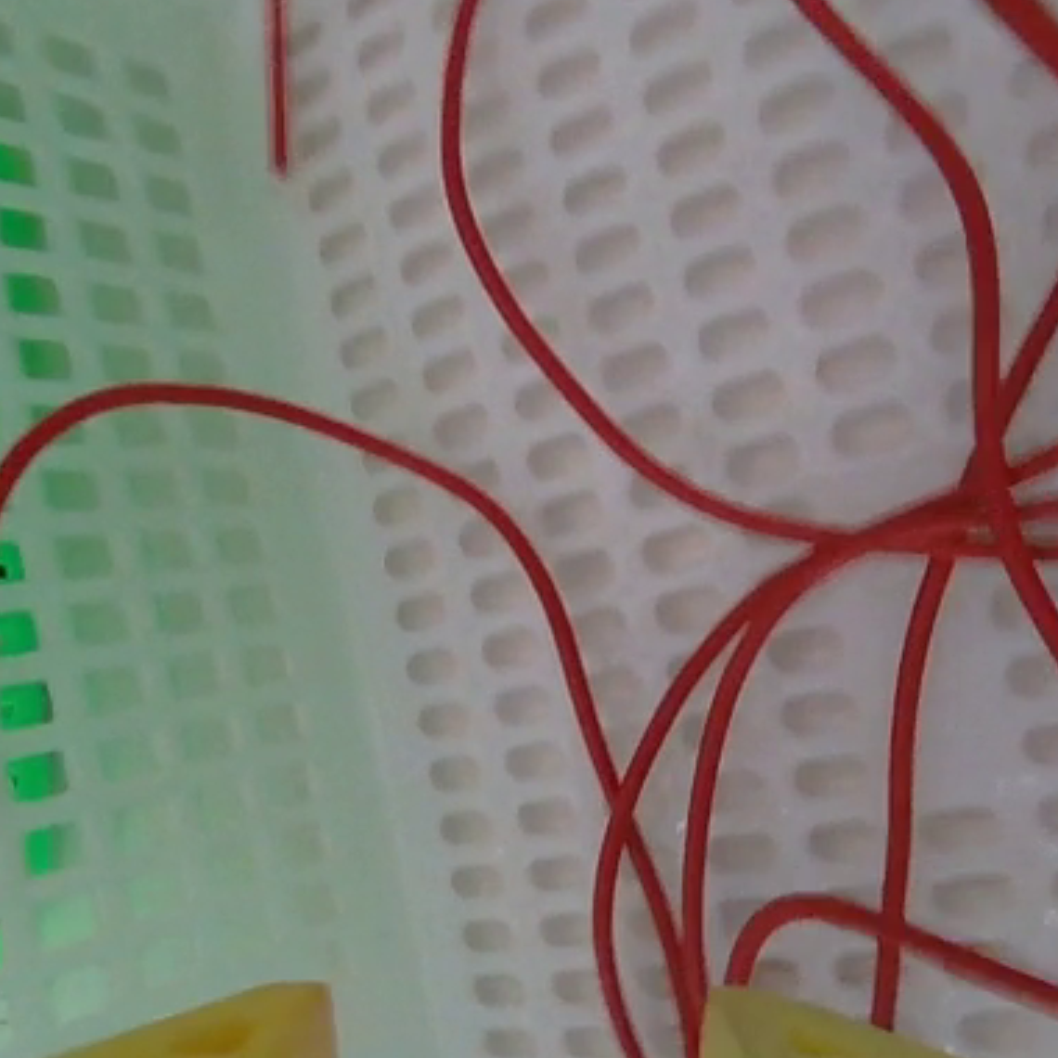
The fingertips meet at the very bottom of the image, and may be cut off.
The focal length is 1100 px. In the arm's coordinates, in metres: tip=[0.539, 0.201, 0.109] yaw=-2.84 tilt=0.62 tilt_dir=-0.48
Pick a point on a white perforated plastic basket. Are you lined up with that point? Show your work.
White perforated plastic basket: pixel (238, 299)
Where the gripper would land if lowered straight down: (756, 850)
Offset right in the image ≈ -0.088 m
Offset up in the image ≈ 0.089 m
Image right, in the arm's axes = (cos(yaw), sin(yaw)) = (cos(-2.84), sin(-2.84)) = (-0.955, -0.297)
Image up, in the arm's axes = (-sin(yaw), cos(yaw)) = (0.297, -0.955)
Move = offset right × image right + offset up × image up = -0.088 × (-0.955, -0.297) + 0.089 × (0.297, -0.955) = (0.110, -0.059) m
Goal = tip + move = (0.539, 0.201) + (0.110, -0.059) = (0.649, 0.142) m
Length of the move = √(0.110² + (-0.059)²) = 0.125 m
Lined up (within 0.02 m)? 0.125 ≥ 0.02, so no
